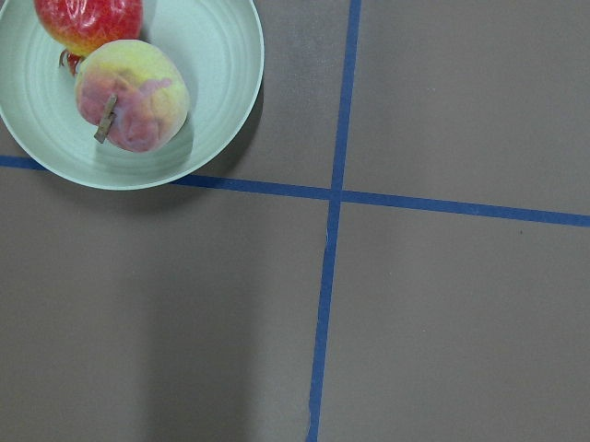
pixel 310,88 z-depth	392 millimetres
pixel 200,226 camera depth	380 millimetres
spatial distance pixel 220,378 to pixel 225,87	258 millimetres
